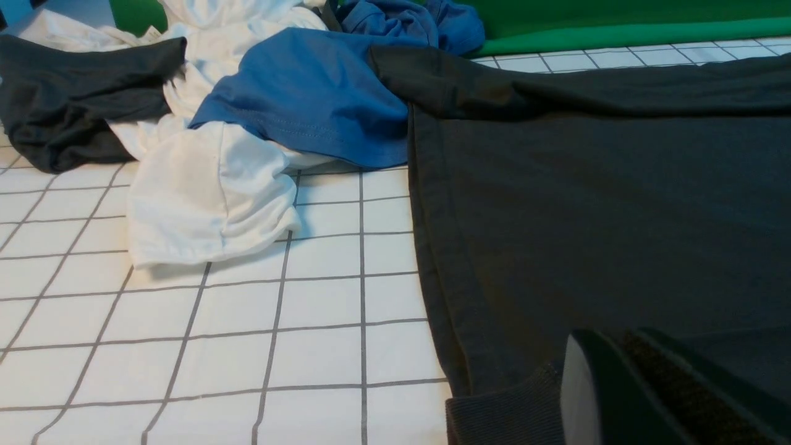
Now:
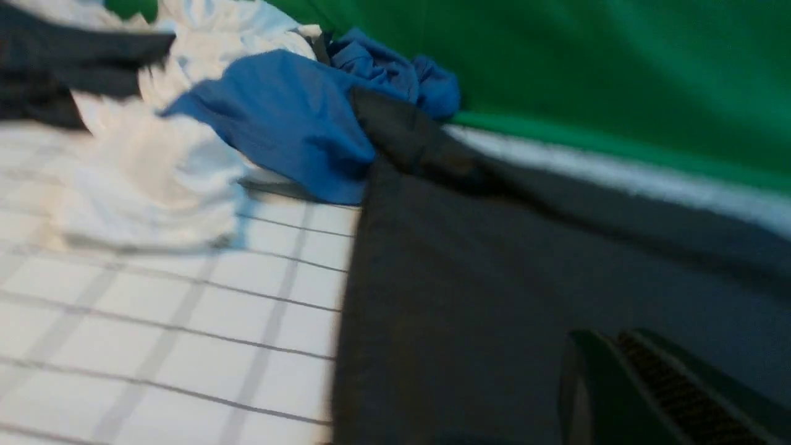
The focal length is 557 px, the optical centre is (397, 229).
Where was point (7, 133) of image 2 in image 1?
[63, 183]
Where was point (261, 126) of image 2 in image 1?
[292, 111]
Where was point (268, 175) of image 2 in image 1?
[310, 159]
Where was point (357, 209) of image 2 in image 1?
[406, 167]
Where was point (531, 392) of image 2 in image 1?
[631, 307]
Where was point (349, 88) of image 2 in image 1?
[365, 49]
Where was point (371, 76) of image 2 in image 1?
[385, 31]
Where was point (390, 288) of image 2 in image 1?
[461, 238]
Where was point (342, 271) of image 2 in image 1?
[409, 232]
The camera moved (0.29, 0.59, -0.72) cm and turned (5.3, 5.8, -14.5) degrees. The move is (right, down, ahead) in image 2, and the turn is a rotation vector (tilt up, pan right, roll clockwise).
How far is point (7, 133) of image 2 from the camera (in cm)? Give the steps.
Match in image 1: (63, 183)
Lens distortion: small
With the camera's turn undone = (63, 183) rotated by (-5.3, -5.8, 14.5) degrees = (3, 139)
Shift in y = 139 − 133 = 6 px, too small to triangulate
Depth ≈ 41.0 cm
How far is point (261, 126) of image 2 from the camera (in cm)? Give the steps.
Match in image 1: (292, 111)
Lens distortion: small
With the camera's turn undone = (292, 111) rotated by (-5.3, -5.8, 14.5) degrees = (262, 132)
Shift in y = 132 − 126 = 6 px, too small to triangulate
Depth ≈ 40.5 cm
